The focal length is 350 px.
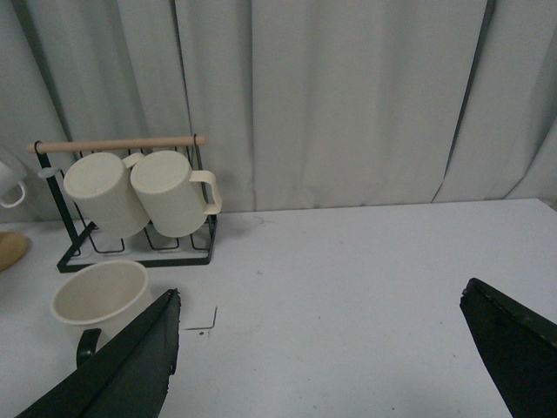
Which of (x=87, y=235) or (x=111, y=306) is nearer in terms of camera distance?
(x=111, y=306)

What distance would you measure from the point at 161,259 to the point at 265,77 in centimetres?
31.0

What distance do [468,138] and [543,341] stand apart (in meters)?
0.592

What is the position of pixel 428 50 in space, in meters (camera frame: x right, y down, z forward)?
(0.214, -0.232, 0.492)

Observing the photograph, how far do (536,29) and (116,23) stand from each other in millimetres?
572

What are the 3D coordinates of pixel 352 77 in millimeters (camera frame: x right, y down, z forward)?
(108, -200, 509)

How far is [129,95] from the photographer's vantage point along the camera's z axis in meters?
0.511

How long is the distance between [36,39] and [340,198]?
20.75 inches

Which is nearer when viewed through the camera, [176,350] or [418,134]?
[176,350]

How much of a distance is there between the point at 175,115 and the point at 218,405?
391mm

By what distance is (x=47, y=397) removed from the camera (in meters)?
0.063

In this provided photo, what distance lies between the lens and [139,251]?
0.557m

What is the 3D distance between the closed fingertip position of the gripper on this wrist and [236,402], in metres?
0.298

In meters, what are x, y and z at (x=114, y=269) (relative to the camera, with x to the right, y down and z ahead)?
(-0.189, 0.065, 0.397)

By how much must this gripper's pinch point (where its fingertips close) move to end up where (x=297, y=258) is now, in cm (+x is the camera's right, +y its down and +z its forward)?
(2.1, 4.8, 44.3)

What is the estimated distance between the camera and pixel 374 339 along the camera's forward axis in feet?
1.333

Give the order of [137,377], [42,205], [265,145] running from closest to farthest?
[137,377]
[265,145]
[42,205]

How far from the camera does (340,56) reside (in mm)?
490

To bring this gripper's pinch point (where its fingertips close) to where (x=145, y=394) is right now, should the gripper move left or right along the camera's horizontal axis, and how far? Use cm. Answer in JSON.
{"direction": "left", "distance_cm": 3.8}

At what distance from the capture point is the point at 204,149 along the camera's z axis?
533mm

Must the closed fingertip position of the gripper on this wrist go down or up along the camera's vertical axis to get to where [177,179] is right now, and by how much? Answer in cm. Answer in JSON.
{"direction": "up", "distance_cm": 6.4}

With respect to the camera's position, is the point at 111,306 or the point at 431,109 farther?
the point at 431,109

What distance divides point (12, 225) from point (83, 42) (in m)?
0.386

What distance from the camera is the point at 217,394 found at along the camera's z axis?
35.0 centimetres

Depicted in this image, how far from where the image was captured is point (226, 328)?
425 millimetres

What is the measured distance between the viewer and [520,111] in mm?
550

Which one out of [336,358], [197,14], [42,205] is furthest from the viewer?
[42,205]
